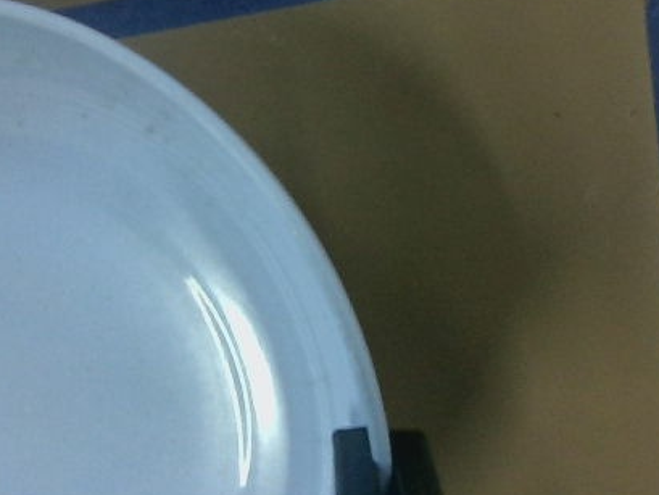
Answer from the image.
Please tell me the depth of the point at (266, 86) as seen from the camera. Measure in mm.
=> 188 mm
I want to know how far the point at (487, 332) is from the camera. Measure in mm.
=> 198 mm
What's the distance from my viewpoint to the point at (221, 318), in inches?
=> 7.3 in
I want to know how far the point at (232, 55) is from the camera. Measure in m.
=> 0.187 m
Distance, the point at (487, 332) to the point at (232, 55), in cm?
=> 9.7 cm
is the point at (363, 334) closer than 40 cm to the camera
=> yes
